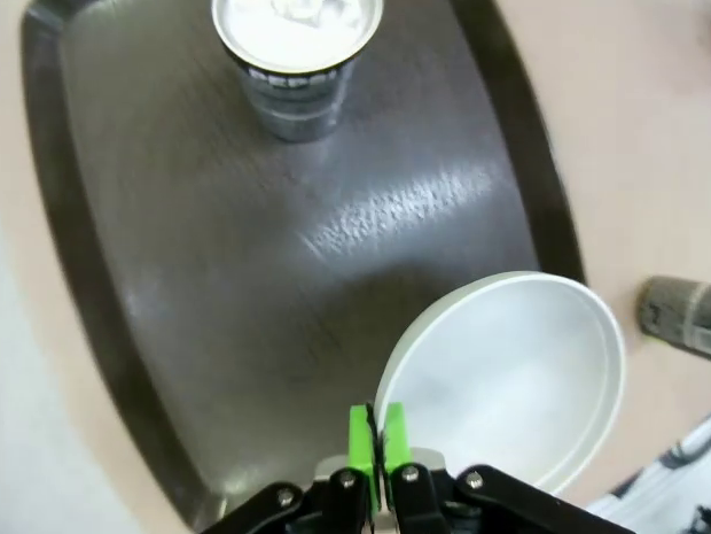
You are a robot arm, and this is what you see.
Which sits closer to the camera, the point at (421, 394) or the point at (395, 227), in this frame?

the point at (421, 394)

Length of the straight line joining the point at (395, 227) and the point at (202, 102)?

0.132 m

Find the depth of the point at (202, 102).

0.211 m

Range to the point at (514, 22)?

0.226 m

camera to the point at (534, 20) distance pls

0.228 m

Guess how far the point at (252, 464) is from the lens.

0.238 m

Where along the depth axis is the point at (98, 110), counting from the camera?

0.197 m

